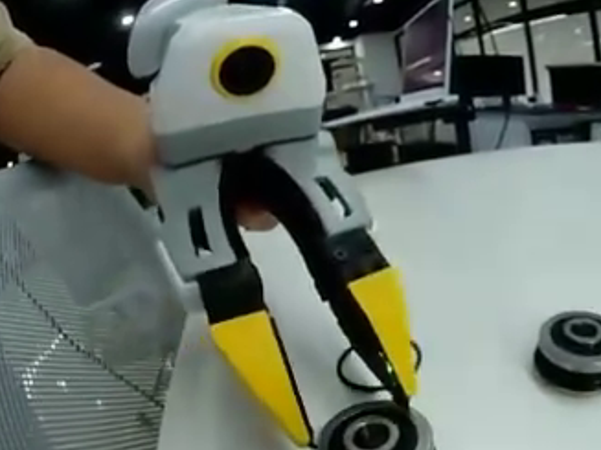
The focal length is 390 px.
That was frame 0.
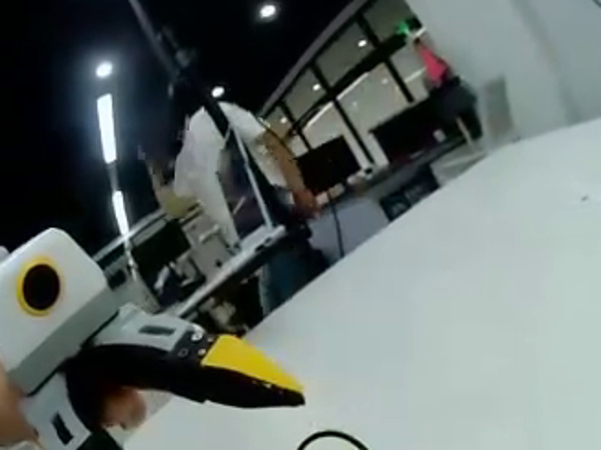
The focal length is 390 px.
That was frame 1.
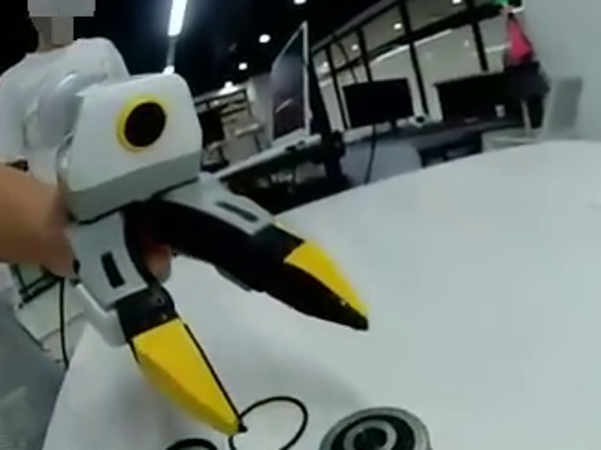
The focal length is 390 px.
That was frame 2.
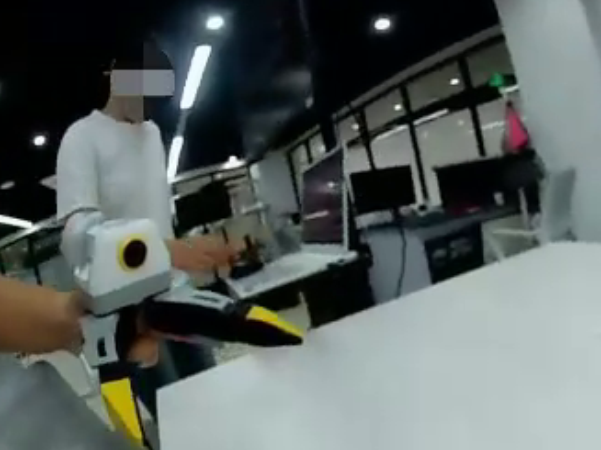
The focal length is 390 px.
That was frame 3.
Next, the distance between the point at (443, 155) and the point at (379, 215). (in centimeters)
148.8 centimetres.

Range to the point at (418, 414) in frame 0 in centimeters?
11.8 centimetres.

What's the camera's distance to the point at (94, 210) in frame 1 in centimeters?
430.0 centimetres.

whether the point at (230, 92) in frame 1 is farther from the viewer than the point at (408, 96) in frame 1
Yes.

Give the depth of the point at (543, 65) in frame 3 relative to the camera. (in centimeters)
196.7 centimetres.

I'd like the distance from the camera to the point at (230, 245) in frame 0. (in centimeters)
14.3 centimetres.

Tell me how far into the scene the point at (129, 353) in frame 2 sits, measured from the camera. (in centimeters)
30.8 centimetres.

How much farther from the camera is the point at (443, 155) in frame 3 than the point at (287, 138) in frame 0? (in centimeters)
359.8 centimetres.

